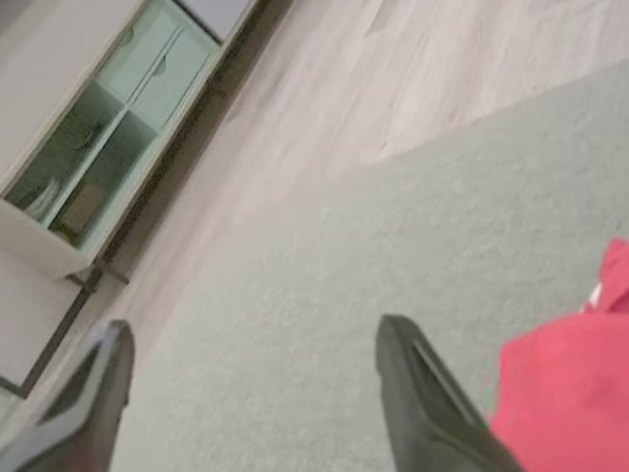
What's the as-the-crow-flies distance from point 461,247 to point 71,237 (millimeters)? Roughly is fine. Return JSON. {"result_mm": 1956}
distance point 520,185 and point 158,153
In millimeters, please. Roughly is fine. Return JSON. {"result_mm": 1928}
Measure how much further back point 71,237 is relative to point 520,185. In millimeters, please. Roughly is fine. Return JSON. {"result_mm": 1729}
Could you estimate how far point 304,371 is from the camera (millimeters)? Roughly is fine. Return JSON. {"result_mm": 320}
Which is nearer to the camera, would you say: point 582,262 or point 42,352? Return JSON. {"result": "point 582,262"}
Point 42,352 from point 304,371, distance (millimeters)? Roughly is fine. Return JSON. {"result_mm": 2045}
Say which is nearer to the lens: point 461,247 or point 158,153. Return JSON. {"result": "point 461,247"}
